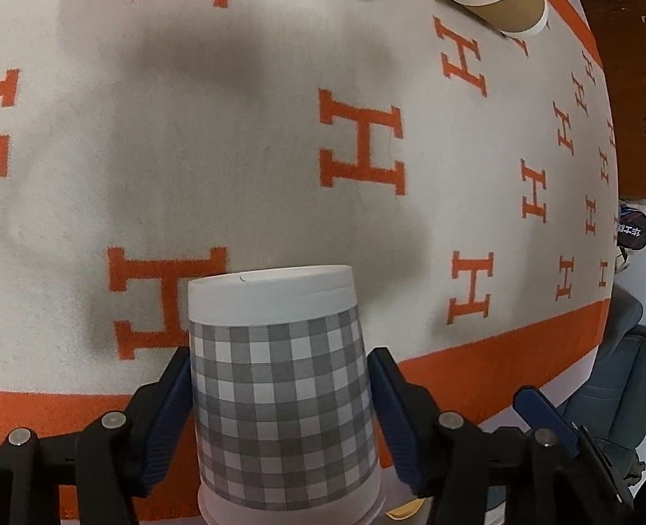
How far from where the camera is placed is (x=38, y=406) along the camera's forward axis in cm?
9.8

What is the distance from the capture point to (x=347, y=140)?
0.153 metres

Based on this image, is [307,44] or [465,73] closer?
[307,44]

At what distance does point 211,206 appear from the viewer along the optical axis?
0.419ft

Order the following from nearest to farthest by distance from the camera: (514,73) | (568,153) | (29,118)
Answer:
(29,118) → (514,73) → (568,153)

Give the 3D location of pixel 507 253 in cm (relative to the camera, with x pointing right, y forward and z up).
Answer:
(13.7, 22.8, 0.7)

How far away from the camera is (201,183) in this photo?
0.124m

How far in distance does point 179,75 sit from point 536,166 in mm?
272

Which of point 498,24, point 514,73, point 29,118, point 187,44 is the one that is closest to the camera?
point 29,118

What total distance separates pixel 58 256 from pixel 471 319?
23.3 cm

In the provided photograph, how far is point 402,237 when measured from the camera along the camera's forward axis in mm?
175

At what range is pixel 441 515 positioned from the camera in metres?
0.051

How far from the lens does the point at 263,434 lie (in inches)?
3.32

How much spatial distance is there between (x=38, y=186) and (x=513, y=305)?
0.305 m

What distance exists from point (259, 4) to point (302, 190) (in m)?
0.092

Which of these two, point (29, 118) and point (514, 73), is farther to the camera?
point (514, 73)

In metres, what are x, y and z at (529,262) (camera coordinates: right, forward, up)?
(0.173, 0.248, 0.000)

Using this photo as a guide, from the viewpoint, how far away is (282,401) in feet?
0.280

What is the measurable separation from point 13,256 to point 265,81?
12.6 centimetres

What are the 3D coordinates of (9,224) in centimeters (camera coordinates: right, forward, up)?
(-11.7, 8.8, 1.5)

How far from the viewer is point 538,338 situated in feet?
0.915

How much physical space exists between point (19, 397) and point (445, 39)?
304 mm

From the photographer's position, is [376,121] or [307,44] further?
[376,121]
